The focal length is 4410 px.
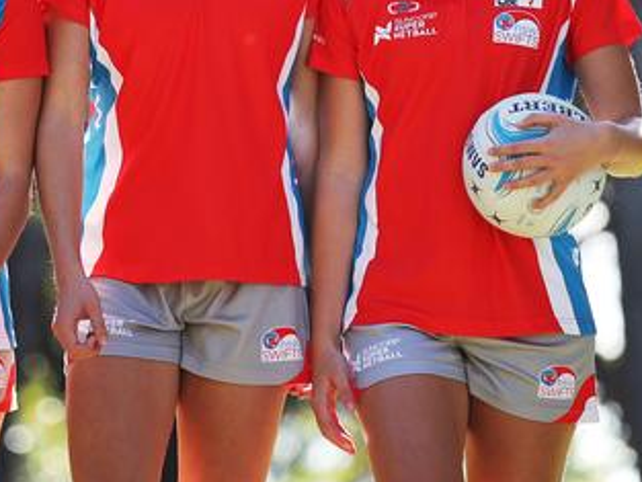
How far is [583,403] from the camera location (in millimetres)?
11857

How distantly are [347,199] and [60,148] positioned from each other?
80 cm

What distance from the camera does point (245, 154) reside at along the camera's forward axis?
466 inches

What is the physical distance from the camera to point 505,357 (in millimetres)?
11715

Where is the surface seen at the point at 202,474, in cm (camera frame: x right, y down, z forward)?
(-32, 62, 1174)

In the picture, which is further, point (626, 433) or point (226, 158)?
point (626, 433)

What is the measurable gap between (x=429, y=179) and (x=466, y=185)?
21cm

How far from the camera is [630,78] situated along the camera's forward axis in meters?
12.2

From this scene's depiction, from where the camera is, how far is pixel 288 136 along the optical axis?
39.8 ft

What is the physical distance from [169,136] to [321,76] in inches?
26.8

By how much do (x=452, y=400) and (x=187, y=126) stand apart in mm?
1047

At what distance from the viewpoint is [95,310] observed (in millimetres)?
11390

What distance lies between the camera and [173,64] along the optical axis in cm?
1183

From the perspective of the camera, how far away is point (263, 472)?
1181cm

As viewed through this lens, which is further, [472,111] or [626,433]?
[626,433]

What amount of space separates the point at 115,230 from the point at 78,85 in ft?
1.83

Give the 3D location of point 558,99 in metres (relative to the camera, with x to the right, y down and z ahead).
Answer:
(0.63, -0.37, 11.70)

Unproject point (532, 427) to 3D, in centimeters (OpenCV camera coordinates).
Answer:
(56, 49, 1170)

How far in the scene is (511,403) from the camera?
11.7 m

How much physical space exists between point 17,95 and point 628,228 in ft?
62.2

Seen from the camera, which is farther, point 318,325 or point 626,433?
point 626,433
